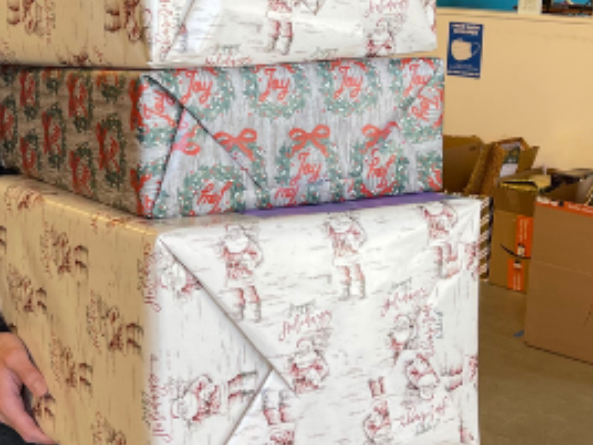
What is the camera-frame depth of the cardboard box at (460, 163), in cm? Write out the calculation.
Edges: (461, 135), (461, 192)
Physical size across the line of sight ~ 24.8 cm
Size in the image = 192 - 135 = 57 px
Focal length ~ 1010 px
Distance from the camera = focal length * physical size / size in the image = 1010 * 24.8 / 57 = 439.4 cm
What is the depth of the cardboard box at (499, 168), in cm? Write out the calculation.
Edges: (463, 193), (537, 147)
Physical size across the line of sight ~ 36.3 cm
Size in the image = sqrt((537 - 463)**2 + (193 - 147)**2) = 87 px
Distance from the camera = focal length * physical size / size in the image = 1010 * 36.3 / 87 = 421.4 cm
